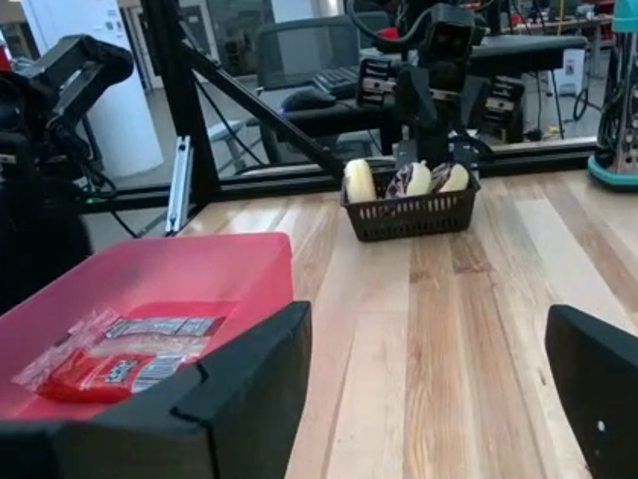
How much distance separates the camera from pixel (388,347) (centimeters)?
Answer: 38.5
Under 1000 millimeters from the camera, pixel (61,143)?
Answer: yes
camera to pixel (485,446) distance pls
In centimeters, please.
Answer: 28.1
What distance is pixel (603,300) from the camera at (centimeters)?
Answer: 38.5
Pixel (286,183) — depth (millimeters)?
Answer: 794
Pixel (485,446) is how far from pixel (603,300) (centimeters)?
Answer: 18.9
